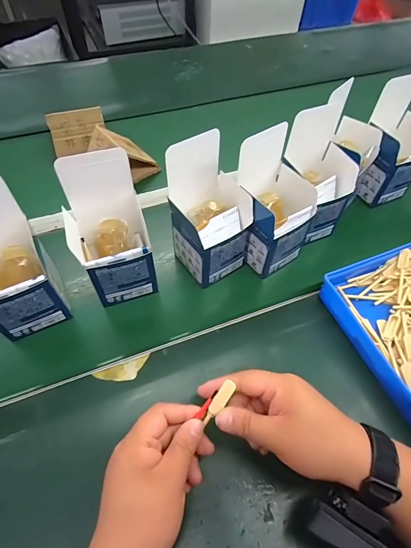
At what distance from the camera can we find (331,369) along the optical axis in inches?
15.62

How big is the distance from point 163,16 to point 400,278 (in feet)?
6.61

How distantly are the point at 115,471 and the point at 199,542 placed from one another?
119 mm

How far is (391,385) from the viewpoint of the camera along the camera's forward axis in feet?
1.20

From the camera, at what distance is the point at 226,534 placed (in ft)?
0.99

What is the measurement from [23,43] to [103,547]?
260.6cm

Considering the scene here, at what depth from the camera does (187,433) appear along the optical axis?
0.29 meters

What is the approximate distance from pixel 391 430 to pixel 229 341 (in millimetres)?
208

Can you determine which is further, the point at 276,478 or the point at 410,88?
the point at 410,88

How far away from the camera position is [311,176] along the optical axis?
47.9 cm

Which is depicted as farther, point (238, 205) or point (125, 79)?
point (125, 79)

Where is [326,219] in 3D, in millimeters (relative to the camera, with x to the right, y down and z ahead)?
(186, -83, 485)

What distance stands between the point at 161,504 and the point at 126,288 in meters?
0.25

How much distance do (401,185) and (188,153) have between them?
1.298ft

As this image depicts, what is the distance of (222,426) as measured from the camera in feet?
0.94

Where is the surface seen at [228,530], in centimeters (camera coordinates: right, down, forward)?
(2.3, 24.8, 30.5)

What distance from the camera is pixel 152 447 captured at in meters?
0.28

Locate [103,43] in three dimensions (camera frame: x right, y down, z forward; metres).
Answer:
(-0.603, -1.366, 1.872)

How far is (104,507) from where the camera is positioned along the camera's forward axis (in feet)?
0.83

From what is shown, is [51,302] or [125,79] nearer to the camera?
[51,302]

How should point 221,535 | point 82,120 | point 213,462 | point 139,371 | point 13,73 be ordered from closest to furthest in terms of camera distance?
point 221,535
point 213,462
point 139,371
point 82,120
point 13,73

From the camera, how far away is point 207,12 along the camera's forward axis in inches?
71.21

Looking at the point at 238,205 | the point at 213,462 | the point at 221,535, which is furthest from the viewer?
the point at 238,205
